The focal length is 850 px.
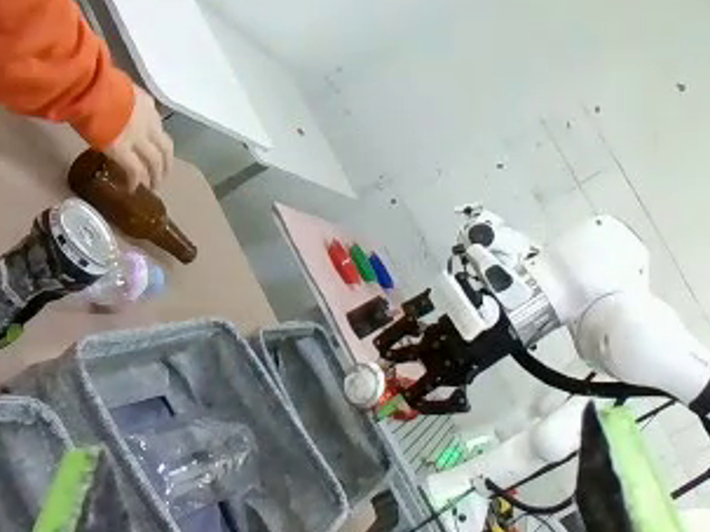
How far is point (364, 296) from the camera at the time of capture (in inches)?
96.17

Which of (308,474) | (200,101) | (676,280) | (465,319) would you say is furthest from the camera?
(676,280)

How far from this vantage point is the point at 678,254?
3682 mm

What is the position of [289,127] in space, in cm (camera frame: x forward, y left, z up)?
(262.1, 20.3, 43.0)

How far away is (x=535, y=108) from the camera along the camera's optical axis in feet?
12.458

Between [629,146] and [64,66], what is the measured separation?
346.1cm

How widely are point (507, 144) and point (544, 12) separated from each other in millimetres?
663

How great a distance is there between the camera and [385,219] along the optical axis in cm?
383.8

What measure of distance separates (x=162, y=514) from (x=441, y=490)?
1.633m

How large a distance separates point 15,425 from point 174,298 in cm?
47.7

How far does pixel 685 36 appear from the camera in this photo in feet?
12.250

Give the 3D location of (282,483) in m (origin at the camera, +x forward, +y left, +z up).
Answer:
(0.784, 0.067, -0.206)

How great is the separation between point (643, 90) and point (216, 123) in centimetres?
273.1

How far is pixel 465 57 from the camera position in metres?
3.842

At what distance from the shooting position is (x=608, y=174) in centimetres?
374.3

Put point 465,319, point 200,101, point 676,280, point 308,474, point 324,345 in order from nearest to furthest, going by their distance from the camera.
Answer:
point 308,474
point 465,319
point 324,345
point 200,101
point 676,280

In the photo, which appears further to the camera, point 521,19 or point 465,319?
point 521,19

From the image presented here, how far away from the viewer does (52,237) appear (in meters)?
0.521

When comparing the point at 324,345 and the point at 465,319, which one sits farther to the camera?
the point at 324,345

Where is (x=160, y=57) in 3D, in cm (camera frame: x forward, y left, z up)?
(145.3, 34.4, 36.9)

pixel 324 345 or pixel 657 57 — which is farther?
pixel 657 57

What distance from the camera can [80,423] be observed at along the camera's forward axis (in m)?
0.519

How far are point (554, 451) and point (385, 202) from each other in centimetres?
199.4
